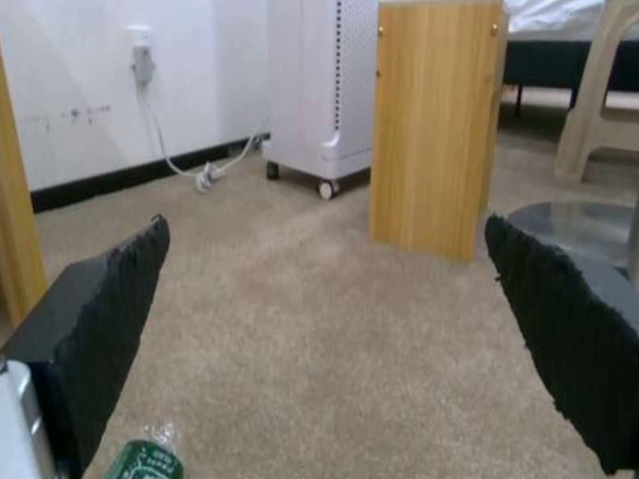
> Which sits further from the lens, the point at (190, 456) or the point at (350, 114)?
the point at (350, 114)
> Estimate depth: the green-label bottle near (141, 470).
36.8cm
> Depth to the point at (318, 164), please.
113.8cm
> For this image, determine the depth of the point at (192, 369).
55.6cm
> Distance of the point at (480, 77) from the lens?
72.5cm
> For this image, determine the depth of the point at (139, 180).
128.4cm
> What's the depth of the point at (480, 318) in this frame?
66.1cm
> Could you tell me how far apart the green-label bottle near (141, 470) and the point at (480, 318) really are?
53.1cm
